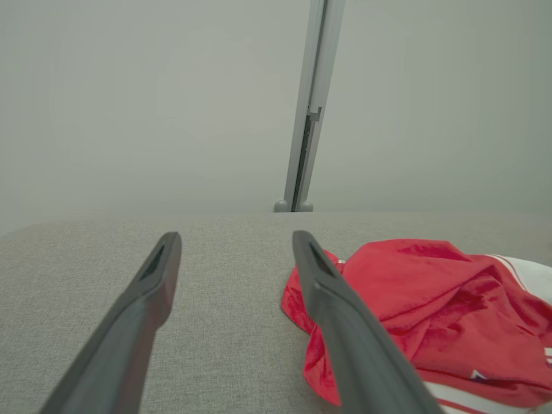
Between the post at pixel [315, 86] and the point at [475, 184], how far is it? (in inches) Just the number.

25

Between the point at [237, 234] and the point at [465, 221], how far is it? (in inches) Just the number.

17

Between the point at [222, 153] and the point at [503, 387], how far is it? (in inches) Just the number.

27

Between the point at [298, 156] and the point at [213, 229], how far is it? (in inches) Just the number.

18

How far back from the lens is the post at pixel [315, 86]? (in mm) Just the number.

718

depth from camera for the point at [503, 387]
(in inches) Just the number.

8

